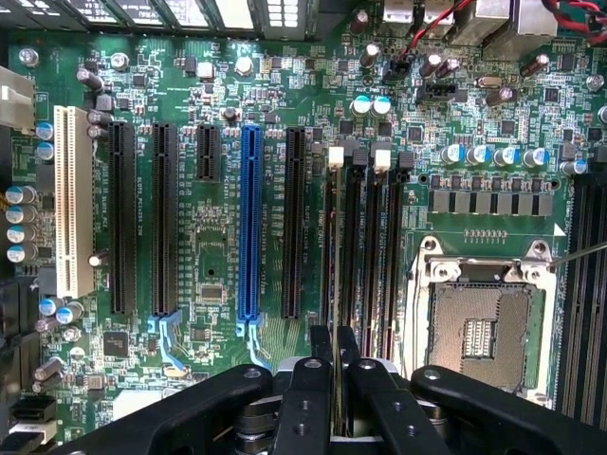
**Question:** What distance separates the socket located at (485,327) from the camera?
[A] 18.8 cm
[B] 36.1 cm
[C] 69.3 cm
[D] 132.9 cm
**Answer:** A

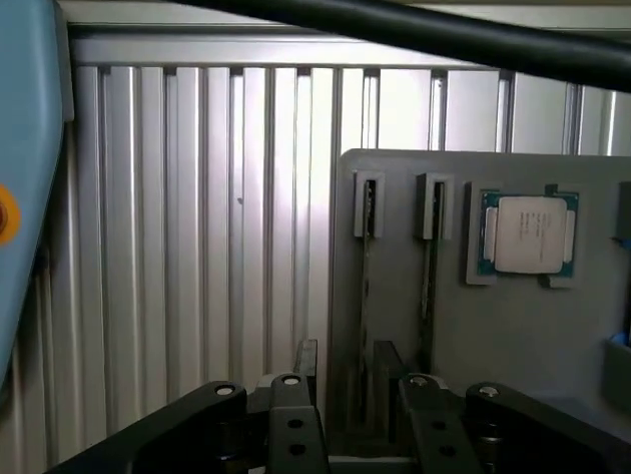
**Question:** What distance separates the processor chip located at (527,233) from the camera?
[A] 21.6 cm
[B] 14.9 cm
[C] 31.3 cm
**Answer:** A

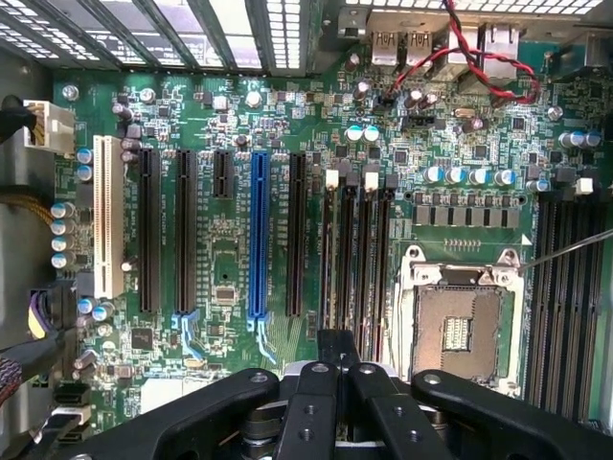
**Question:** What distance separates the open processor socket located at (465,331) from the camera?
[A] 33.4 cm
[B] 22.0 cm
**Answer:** B

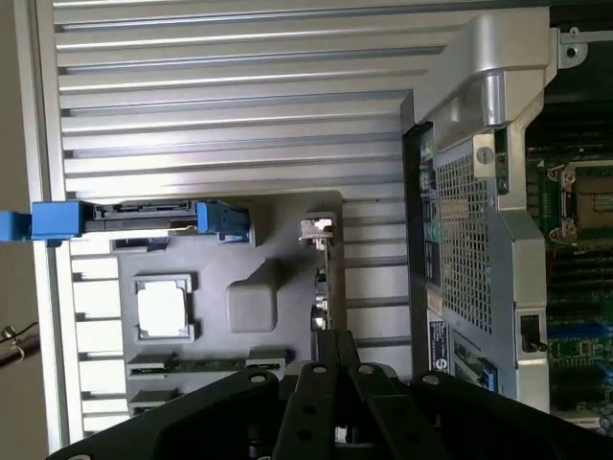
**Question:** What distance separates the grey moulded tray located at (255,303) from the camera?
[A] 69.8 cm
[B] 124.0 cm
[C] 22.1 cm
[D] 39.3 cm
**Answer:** C

